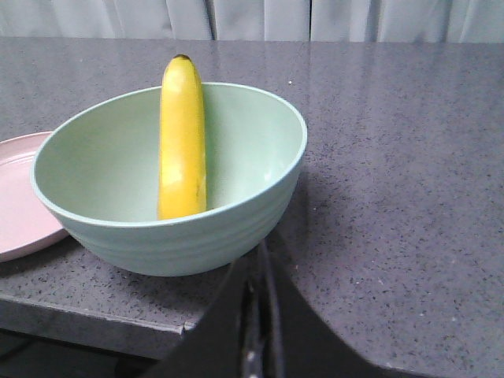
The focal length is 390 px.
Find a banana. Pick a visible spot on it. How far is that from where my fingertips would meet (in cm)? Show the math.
Where the fingertips would meet: pixel (259, 286), depth: about 11.7 cm
Banana: pixel (183, 167), depth: about 31.8 cm
Forward = object depth - fingertip depth = 31.8 - 11.7 = 20.1 cm
Right of the fingertips: about -5.7 cm
Down from the fingertips: about -4.2 cm
Distance = sqrt(forward^2 + right^2 + down^2) = sqrt(20.1^2 + (-5.7)^2 + (-4.2)^2) = 21.3 cm
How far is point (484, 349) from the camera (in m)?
0.24
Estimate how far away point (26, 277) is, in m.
0.32
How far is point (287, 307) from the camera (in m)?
0.08
